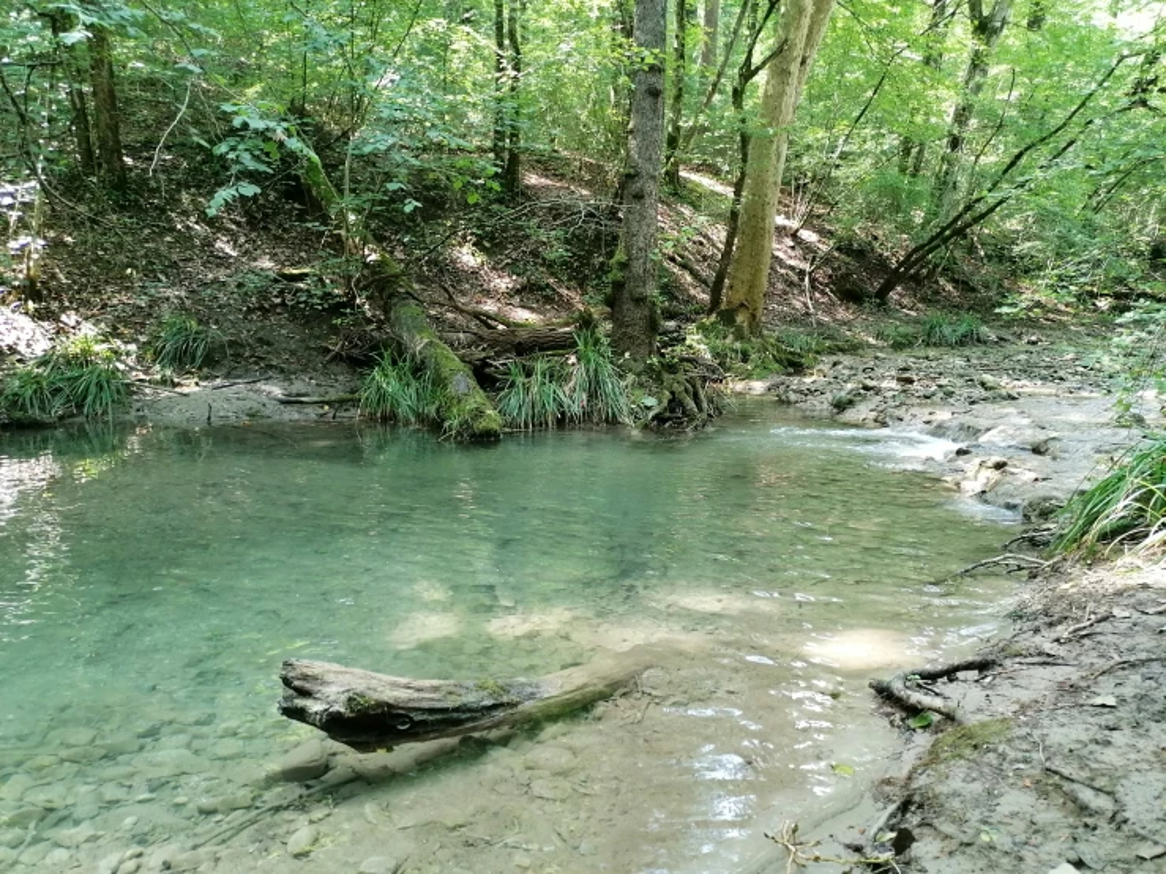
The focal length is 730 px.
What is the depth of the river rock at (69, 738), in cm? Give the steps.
Opposite edges: (47, 736), (96, 732)
Physical span: about 19.0 cm
Span in the image = sqrt((96 - 47)^2 + (736 - 732)^2) = 49 px
Distance = focal length * physical span / span in the image = 730 * 19.0 / 49 = 283.1 cm
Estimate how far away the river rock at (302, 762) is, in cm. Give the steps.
Opposite edges: (279, 766), (327, 766)
Physical span: about 17.6 cm
Span in the image = 327 - 279 = 48 px
Distance = focal length * physical span / span in the image = 730 * 17.6 / 48 = 267.7 cm
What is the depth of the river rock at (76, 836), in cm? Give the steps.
Opposite edges: (54, 842), (95, 828)
Physical span: about 13.6 cm
Span in the image = sqrt((95 - 54)^2 + (842 - 828)^2) = 43 px
Distance = focal length * physical span / span in the image = 730 * 13.6 / 43 = 230.9 cm
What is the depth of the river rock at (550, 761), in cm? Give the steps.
Opposite edges: (526, 754), (576, 765)
Physical span: about 19.4 cm
Span in the image = sqrt((576 - 526)^2 + (765 - 754)^2) = 51 px
Distance = focal length * physical span / span in the image = 730 * 19.4 / 51 = 277.7 cm
